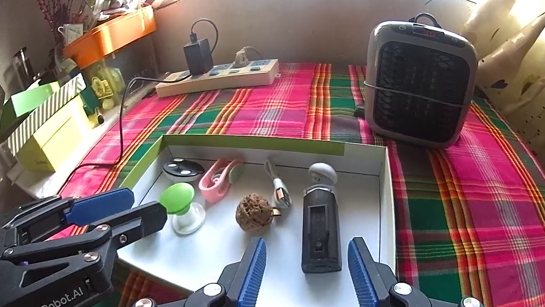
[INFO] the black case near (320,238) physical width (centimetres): 2.5
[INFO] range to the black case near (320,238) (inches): 6.2
